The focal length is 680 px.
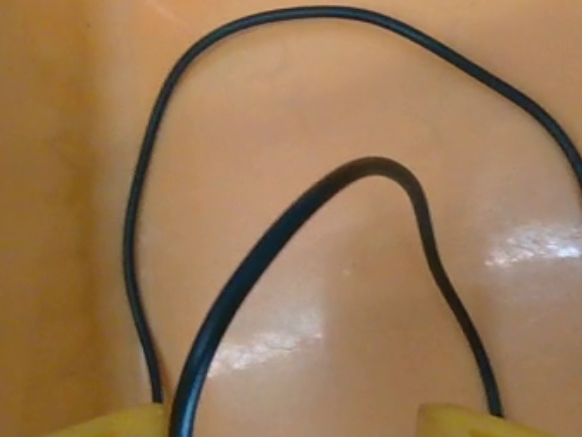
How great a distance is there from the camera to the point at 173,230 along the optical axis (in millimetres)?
190

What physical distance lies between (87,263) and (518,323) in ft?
0.373

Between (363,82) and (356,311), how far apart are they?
2.37 inches

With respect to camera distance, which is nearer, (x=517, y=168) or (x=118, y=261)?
(x=517, y=168)

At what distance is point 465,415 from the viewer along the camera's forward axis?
86mm

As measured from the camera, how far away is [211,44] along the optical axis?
0.609 feet

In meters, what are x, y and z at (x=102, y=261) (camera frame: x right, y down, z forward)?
(-0.052, 0.012, 0.189)

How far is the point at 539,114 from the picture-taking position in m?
0.166

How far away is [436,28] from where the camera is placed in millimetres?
173

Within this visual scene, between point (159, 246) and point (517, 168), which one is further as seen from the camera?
point (159, 246)

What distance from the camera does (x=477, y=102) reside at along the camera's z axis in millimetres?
171

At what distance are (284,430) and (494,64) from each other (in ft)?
0.361

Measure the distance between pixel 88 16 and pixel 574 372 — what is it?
0.513 ft

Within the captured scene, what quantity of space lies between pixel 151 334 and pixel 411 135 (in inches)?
3.54

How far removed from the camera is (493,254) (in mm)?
171

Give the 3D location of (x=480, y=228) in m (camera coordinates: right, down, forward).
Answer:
(0.048, 0.002, 0.171)

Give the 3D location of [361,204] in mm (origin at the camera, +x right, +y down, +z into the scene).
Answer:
(18, -4, 178)

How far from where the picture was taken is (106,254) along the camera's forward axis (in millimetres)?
190

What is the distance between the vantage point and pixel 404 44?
0.175 meters
